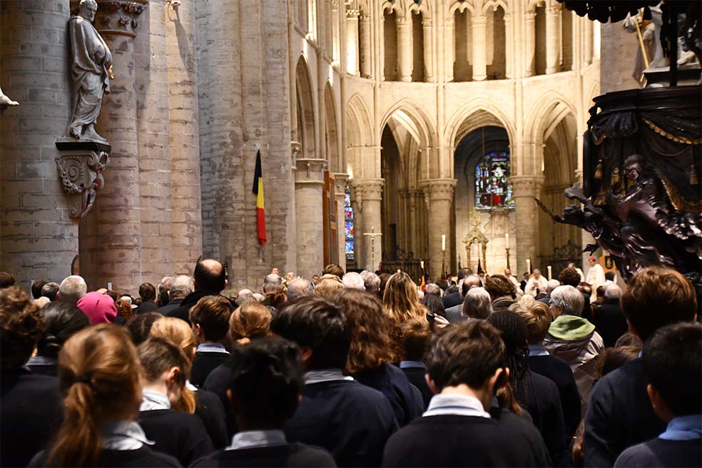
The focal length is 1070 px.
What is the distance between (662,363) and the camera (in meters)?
3.54

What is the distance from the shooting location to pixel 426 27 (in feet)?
144

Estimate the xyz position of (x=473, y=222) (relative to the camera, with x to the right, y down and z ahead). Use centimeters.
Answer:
(575, -52, 5016)

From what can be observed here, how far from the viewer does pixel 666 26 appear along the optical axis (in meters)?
10.8

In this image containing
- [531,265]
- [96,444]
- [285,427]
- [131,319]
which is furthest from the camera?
[531,265]

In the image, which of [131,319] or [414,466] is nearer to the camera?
[414,466]

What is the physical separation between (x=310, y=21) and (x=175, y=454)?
1191 inches

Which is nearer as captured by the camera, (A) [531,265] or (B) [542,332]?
(B) [542,332]

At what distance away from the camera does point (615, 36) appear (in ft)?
76.7

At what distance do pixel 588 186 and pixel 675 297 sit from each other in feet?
25.9

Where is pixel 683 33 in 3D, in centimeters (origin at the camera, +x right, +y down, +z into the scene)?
(350, -210, 1122)

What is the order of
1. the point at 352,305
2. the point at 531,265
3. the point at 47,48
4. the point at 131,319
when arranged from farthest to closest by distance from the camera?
the point at 531,265 → the point at 47,48 → the point at 131,319 → the point at 352,305

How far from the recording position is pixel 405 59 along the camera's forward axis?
143ft

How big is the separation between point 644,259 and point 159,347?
333 inches

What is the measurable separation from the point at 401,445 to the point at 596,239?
371 inches

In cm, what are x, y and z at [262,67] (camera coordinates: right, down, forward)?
(-212, -401, 2570)

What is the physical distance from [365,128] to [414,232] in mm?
7113

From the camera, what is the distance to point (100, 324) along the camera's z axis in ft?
11.4

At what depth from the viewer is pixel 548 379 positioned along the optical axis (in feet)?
17.7

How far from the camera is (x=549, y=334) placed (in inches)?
309

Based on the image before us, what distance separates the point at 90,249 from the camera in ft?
50.9

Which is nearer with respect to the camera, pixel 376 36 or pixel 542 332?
pixel 542 332

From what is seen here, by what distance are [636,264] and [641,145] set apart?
1324mm
